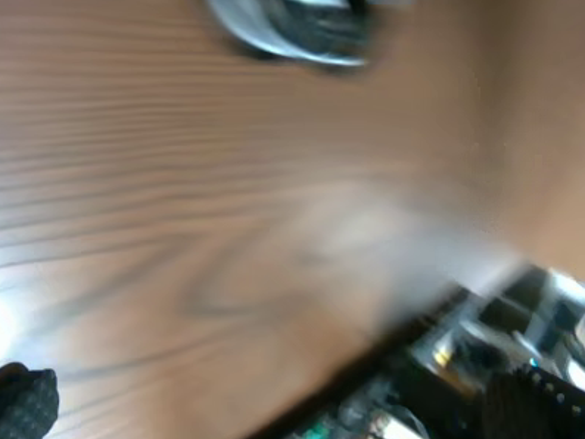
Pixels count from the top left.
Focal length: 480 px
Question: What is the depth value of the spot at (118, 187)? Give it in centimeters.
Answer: 20.8 cm.

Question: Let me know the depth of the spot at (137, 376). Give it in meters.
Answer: 0.261 m.

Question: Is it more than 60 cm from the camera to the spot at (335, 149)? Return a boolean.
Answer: False

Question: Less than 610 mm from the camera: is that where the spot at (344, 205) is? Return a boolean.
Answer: True

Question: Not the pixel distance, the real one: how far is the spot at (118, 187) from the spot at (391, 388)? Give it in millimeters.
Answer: 384 mm.

